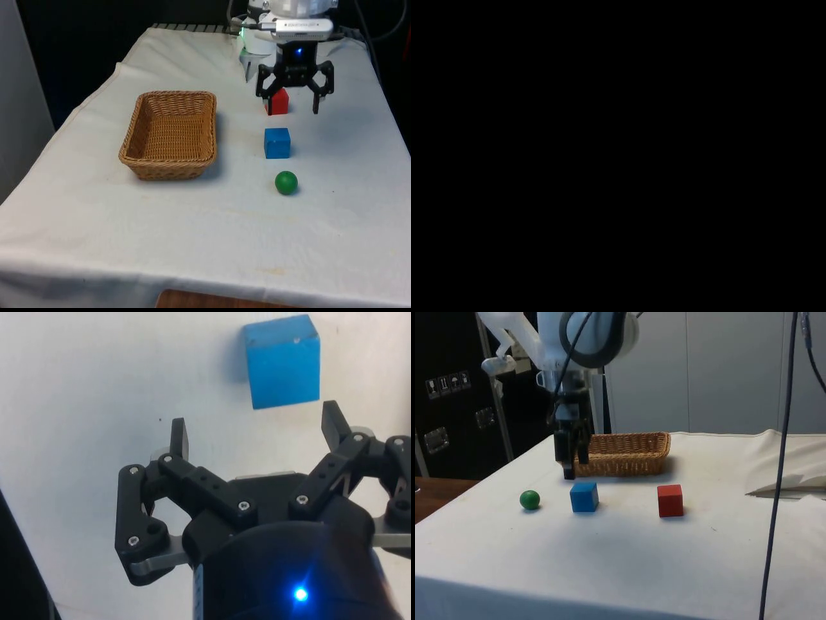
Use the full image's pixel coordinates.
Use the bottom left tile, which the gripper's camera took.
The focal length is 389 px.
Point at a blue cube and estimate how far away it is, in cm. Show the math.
Pixel: (283, 369)
Endpoints: (247, 366), (319, 356)
Size in pixels = sqrt((319 - 247)^2 + (366 - 356)^2) = 73 px
Actual size: about 5.0 cm
Depth = focal length * actual size / size in pixels = 389 * 5.0 / 73 = 26.6 cm
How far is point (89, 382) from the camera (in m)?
0.345
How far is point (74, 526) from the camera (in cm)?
46.6
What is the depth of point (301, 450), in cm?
38.5
